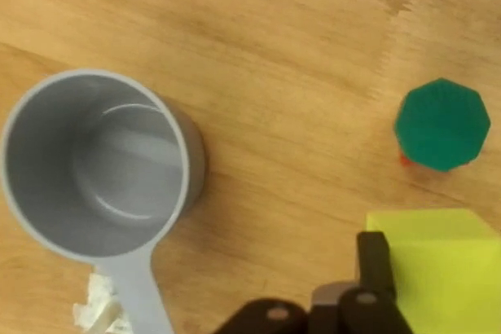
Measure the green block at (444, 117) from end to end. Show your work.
Physical size ~ 3.6 cm
Edges: (426, 166), (458, 84)
Apparent size = sqrt((458 - 426)**2 + (166 - 84)**2) = 88 px
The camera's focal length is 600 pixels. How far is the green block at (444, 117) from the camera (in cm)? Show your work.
Depth = focal length * physical size / apparent size = 600 * 3.6 / 88 = 24.5 cm
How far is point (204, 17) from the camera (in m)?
0.313
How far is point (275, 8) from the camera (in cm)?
31.2
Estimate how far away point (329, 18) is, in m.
0.311
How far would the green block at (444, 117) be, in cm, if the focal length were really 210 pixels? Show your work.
Depth = focal length * physical size / apparent size = 210 * 3.6 / 88 = 8.6 cm
